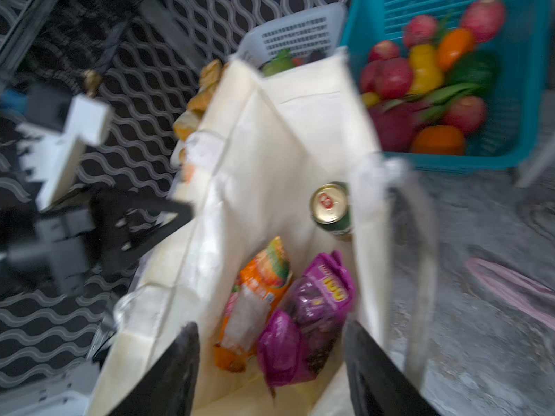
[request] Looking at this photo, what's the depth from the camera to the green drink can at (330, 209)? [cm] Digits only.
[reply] 33
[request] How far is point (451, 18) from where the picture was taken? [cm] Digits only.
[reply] 42
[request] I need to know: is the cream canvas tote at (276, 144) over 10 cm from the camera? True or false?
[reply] True.
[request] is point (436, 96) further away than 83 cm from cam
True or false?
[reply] False.
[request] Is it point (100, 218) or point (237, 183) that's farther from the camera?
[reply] point (237, 183)
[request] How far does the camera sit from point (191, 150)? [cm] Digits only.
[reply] 23
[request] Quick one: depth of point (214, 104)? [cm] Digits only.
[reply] 24
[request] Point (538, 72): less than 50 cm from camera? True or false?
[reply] True.
